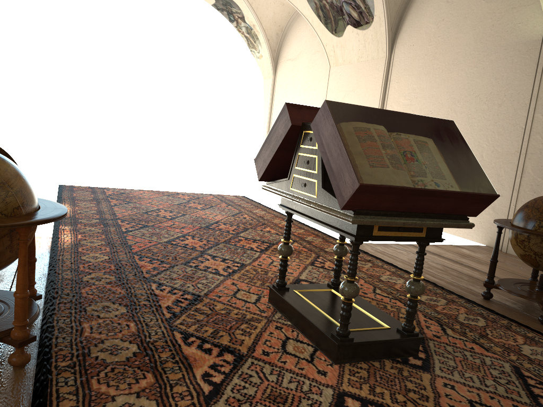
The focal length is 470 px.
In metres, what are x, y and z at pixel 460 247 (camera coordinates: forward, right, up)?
(9.04, 3.63, -0.67)

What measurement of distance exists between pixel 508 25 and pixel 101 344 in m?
9.64

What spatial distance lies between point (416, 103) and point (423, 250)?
8890 millimetres

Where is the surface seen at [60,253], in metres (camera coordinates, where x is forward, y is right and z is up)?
(5.59, -2.50, -0.48)

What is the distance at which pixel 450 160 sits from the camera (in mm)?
3551

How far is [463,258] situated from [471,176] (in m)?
5.02

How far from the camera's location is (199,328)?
3921mm

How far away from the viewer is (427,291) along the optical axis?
227 inches

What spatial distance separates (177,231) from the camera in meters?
7.44

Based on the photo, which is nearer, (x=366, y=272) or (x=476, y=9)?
(x=366, y=272)

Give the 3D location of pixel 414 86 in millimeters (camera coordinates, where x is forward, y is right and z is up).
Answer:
(11843, 3600, 3182)

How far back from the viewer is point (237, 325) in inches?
160

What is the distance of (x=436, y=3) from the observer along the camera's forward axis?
1124 cm

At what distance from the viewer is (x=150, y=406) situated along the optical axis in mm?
2753

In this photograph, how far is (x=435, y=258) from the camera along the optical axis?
25.6 ft

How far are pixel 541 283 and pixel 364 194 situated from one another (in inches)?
145

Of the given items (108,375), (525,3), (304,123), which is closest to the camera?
(108,375)

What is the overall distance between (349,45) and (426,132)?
451 inches

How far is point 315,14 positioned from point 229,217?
8.78 meters

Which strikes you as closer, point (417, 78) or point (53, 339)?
point (53, 339)

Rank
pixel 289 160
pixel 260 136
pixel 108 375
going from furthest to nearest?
pixel 260 136
pixel 289 160
pixel 108 375

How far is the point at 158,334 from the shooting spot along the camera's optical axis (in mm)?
3718

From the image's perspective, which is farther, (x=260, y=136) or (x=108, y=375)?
(x=260, y=136)
